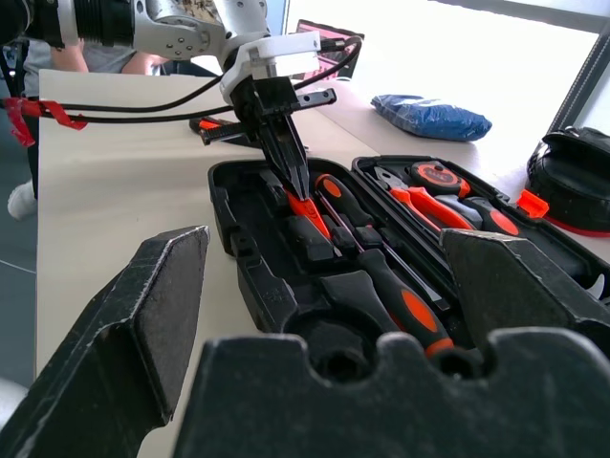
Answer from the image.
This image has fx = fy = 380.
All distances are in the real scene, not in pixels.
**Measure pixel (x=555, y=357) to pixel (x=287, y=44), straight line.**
~10.9 inches

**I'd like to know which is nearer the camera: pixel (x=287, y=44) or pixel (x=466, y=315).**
Pixel (x=466, y=315)

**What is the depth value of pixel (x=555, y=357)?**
~1.9 inches

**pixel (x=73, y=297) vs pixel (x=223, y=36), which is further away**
Pixel (x=223, y=36)

